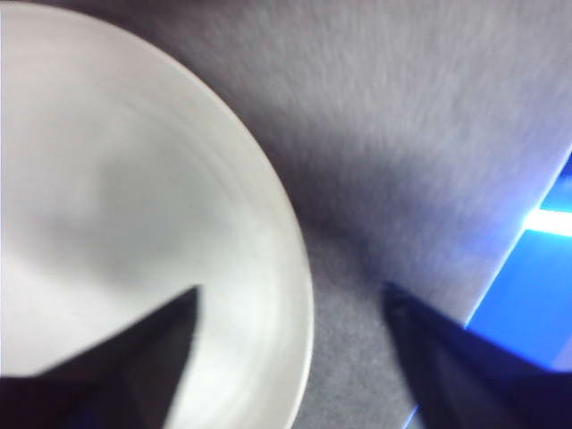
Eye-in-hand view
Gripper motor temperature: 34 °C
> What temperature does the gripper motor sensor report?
34 °C
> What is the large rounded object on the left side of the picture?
A pale plate or shallow dish
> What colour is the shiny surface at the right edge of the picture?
Bright blue
> Camera distance of the spot at pixel column 135, row 223 (cm)?
About 15.1 cm.
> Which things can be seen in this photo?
Pale round dish, dark grey surface, blue shiny object, two dark gripper fingers
